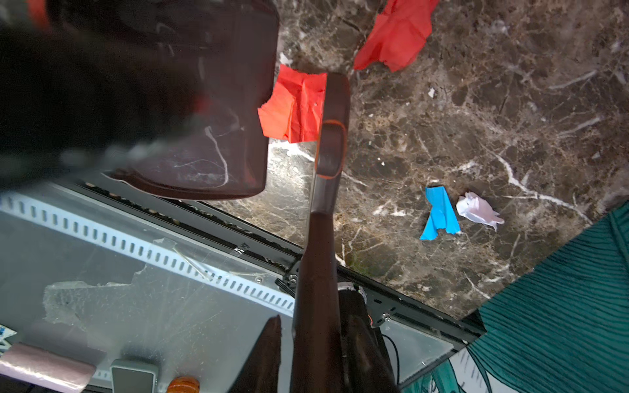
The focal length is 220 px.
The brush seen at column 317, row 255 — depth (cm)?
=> ~11.7cm
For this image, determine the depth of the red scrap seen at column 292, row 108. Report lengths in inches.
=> ~7.9in
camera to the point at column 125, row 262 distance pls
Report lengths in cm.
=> ~31.2cm
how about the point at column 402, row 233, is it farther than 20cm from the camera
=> yes
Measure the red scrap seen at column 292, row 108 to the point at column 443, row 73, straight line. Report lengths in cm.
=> ~15.0cm
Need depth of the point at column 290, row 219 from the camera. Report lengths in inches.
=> ~11.4in
